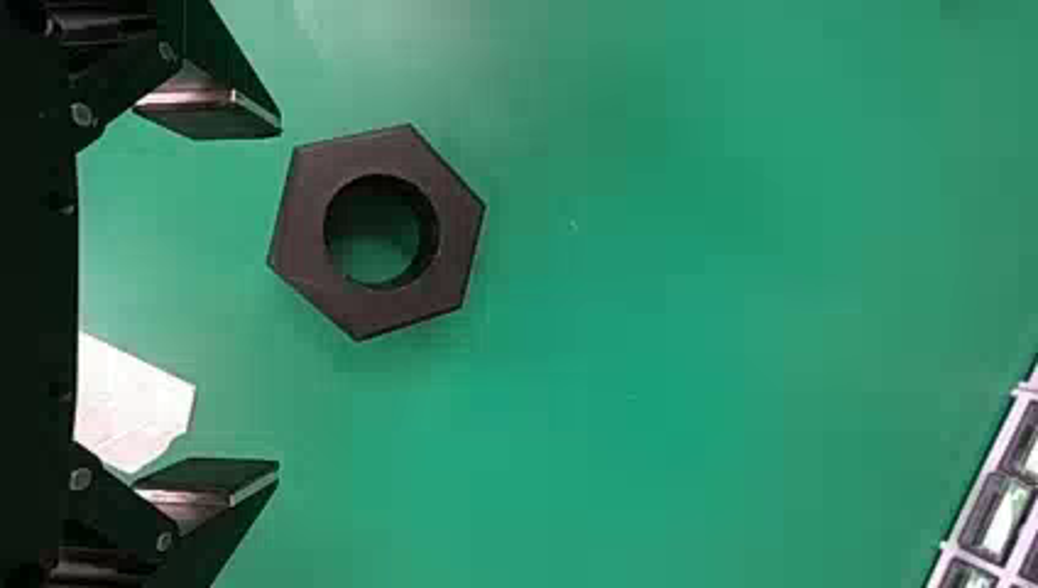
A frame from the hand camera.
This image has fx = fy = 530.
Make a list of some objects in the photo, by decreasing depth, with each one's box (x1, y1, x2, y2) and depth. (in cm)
white paper piece: [982, 483, 1031, 554]; 44.7 cm
white paper piece: [73, 333, 196, 475]; 25.5 cm
black hexagonal nut: [267, 125, 485, 341]; 24.8 cm

